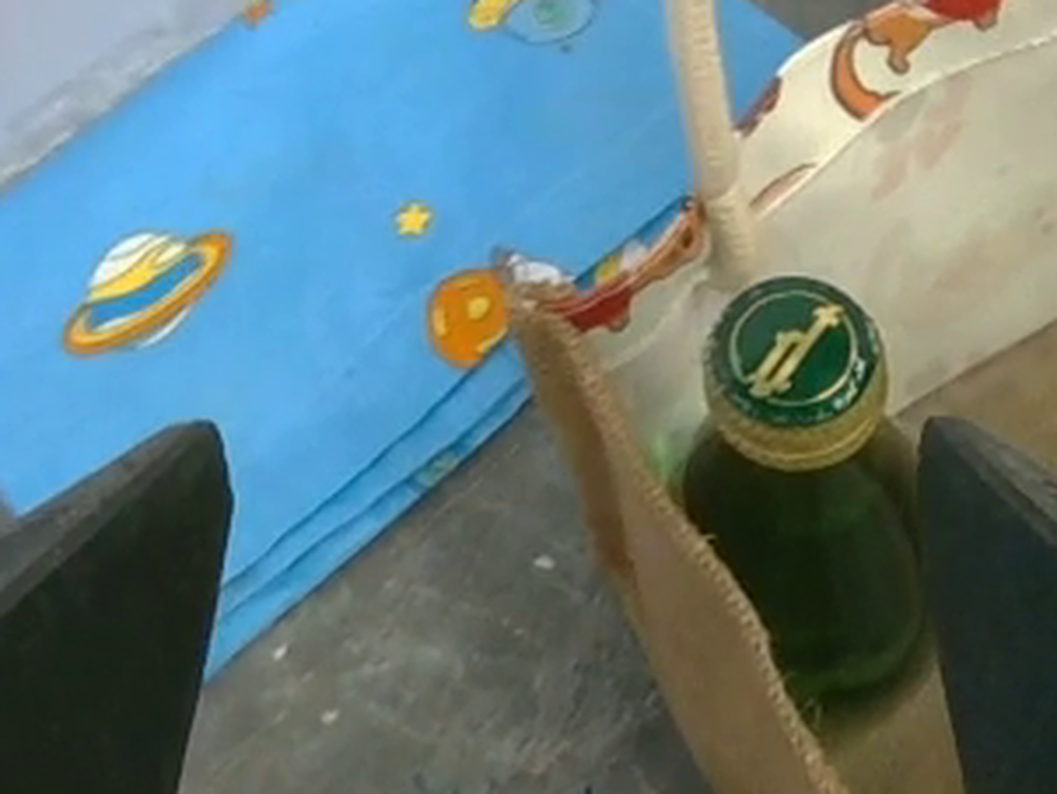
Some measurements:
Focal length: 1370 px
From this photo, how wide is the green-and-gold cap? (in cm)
about 2.6 cm
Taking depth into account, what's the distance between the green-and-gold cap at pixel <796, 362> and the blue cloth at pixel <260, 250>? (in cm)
about 27.0 cm
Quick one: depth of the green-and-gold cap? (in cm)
about 20.4 cm
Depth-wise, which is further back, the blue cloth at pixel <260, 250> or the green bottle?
the blue cloth
